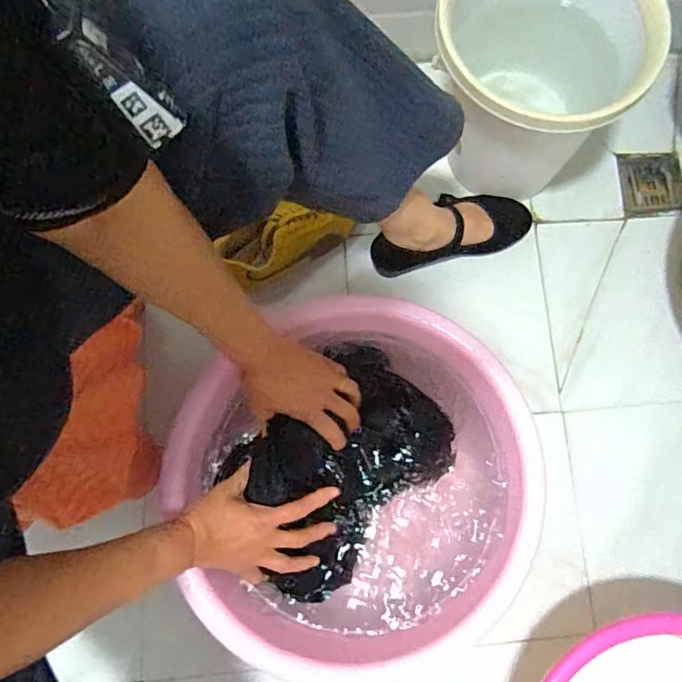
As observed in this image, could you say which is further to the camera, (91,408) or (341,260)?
(341,260)

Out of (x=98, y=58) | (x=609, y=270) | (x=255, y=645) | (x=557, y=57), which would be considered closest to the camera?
(x=98, y=58)

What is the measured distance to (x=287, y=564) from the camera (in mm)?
555

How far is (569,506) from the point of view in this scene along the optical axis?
648mm

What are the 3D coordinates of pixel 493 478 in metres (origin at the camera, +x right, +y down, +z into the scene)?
(0.188, 0.170, 0.584)

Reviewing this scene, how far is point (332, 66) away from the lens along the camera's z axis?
15.67 inches

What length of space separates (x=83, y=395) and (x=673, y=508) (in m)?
0.772

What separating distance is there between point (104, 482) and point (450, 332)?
43.1 centimetres

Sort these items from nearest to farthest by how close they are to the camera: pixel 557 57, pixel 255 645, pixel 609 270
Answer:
1. pixel 255 645
2. pixel 557 57
3. pixel 609 270

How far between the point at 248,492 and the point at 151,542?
11.1cm

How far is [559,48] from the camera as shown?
0.654 meters

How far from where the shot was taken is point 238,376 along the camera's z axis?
1.911 ft

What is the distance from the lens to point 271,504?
0.538m

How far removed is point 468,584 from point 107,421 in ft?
1.527

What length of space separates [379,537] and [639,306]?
1.713ft

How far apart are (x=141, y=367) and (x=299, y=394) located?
0.248 meters

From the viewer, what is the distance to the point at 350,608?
574 millimetres

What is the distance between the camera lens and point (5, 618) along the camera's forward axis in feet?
1.143

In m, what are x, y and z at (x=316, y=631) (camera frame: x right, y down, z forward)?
(-0.026, 0.335, 0.562)

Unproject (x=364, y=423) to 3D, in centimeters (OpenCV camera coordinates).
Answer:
(3.2, 10.3, 61.3)

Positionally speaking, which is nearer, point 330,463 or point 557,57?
point 330,463

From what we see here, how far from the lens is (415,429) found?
1.983 feet

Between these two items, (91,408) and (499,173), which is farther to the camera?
(499,173)
